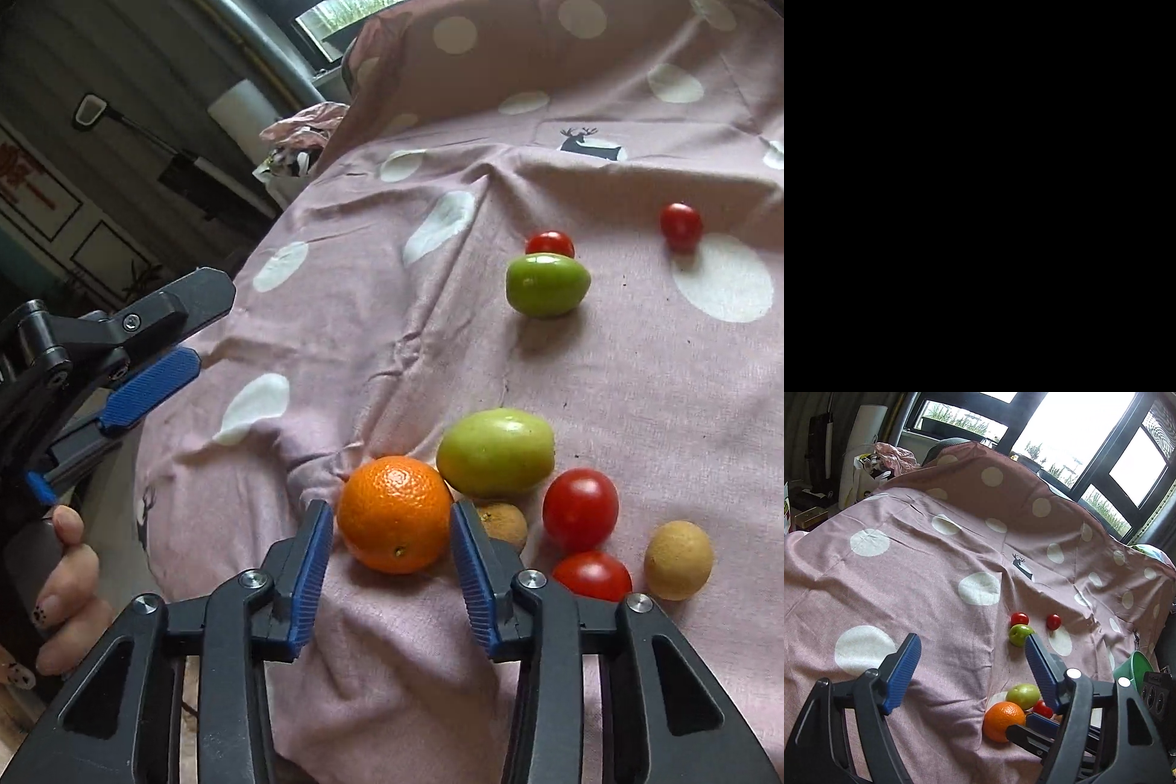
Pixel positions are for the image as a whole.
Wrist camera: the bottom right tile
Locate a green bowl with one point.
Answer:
(1134, 668)

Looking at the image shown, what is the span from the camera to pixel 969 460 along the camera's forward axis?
0.474m

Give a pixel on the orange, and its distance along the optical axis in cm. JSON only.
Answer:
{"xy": [1004, 721], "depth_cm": 13.8}

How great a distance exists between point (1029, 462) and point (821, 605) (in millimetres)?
1349

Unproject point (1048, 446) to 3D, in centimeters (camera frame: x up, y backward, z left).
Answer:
(96.2, -91.4, -46.8)

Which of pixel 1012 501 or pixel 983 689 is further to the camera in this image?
pixel 1012 501

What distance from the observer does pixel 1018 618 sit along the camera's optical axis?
0.901 ft

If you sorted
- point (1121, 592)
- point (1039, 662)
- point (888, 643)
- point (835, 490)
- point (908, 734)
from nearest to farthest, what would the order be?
point (1039, 662)
point (908, 734)
point (888, 643)
point (1121, 592)
point (835, 490)

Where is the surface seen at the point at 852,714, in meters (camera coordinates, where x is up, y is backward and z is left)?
(-0.112, -0.106, 0.112)

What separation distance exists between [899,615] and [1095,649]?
0.353 metres

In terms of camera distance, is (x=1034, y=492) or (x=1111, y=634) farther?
(x=1034, y=492)

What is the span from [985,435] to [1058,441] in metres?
0.488

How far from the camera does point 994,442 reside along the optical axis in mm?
915

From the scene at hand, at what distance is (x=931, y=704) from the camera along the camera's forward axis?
0.139m

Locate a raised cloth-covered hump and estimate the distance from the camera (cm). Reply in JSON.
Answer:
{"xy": [990, 482], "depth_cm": 50.8}

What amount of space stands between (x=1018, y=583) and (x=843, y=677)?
290 millimetres

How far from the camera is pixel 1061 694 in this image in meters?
0.066

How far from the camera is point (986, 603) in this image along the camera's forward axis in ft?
0.812

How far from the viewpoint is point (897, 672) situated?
7.6 centimetres

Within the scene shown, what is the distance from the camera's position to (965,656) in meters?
0.191
